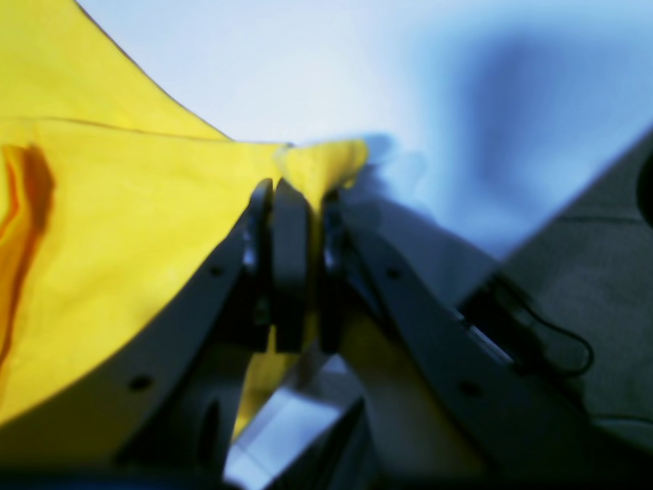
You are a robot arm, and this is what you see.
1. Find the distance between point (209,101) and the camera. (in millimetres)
154 millimetres
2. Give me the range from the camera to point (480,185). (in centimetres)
13.7 centimetres
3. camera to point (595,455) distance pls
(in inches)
2.0 inches
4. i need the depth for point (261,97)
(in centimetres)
15.3 centimetres
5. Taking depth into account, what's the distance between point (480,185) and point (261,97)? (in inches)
3.4 inches
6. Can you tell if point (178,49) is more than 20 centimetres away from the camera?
no
